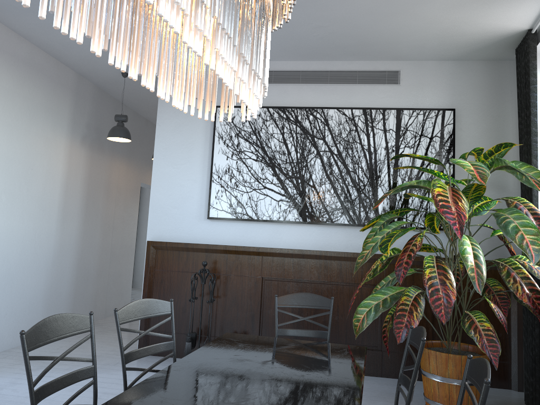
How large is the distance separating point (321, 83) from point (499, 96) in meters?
1.93

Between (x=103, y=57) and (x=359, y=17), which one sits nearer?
(x=359, y=17)

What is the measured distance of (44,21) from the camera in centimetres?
459

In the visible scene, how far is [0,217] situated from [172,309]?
10.2 feet

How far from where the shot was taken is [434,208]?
4800 millimetres

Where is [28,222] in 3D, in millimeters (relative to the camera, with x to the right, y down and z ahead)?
(-2691, 429, 5200)

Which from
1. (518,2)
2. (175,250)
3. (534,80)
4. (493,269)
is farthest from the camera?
(175,250)

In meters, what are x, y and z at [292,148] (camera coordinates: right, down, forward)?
(0.25, -0.38, 5.09)

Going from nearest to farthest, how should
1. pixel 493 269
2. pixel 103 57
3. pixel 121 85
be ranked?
1. pixel 493 269
2. pixel 103 57
3. pixel 121 85

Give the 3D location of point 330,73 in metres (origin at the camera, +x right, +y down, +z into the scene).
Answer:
(0.67, -1.22, 5.16)

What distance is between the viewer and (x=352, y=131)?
16.5 ft

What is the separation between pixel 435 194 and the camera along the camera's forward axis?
311cm

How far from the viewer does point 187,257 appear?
510cm

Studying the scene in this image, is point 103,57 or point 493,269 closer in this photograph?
point 493,269

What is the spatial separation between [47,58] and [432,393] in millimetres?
5254

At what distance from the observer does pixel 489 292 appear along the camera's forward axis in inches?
165

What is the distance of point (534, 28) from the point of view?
411 centimetres

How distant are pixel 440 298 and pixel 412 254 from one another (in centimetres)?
35

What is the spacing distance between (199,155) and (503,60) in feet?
11.2

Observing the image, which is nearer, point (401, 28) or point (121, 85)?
point (401, 28)

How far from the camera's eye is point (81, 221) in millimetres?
6279

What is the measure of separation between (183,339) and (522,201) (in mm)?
3537

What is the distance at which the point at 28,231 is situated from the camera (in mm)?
5204
